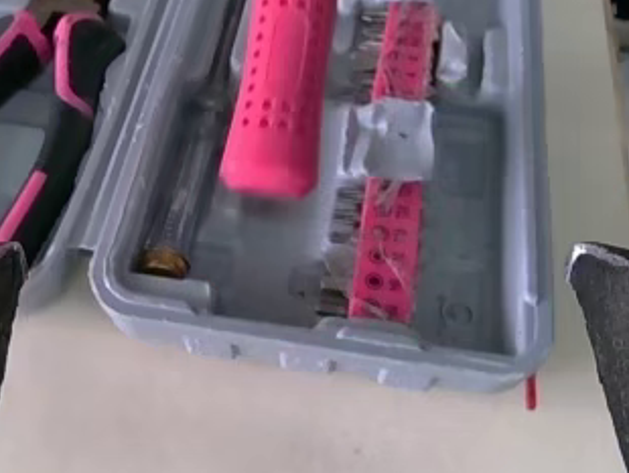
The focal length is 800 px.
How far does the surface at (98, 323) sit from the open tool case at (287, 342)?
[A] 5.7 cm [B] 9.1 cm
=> A
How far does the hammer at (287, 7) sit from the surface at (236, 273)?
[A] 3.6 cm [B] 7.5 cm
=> B
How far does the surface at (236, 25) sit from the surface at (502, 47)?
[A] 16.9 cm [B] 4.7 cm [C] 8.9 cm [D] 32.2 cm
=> C
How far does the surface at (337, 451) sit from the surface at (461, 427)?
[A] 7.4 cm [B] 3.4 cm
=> B
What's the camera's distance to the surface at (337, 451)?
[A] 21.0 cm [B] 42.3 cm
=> A
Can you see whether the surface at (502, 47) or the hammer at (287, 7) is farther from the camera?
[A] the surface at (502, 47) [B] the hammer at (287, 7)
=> A
